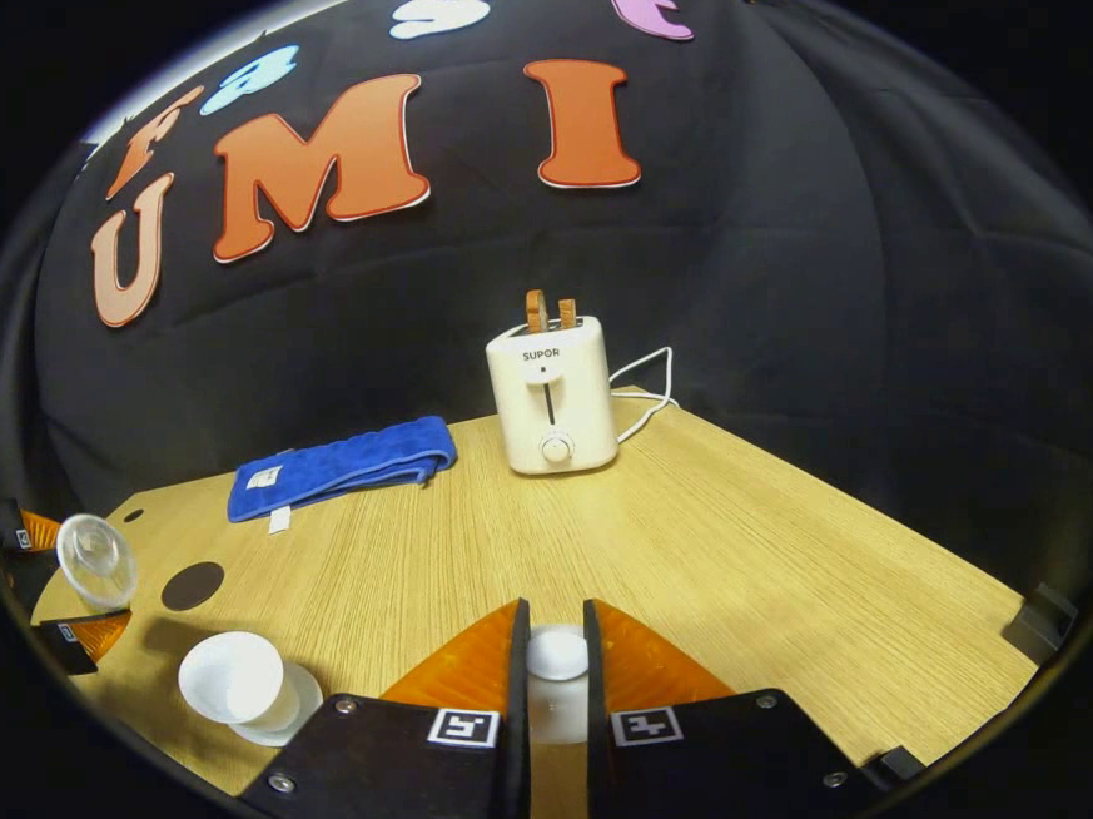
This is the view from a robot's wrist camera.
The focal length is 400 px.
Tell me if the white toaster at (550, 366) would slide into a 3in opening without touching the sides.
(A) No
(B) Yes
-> A
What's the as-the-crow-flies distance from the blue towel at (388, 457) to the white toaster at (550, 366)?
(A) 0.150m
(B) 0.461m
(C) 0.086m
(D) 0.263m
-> D
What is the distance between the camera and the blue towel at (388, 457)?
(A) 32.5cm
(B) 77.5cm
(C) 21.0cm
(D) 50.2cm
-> D
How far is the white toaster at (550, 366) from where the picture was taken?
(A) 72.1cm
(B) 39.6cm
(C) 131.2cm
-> B
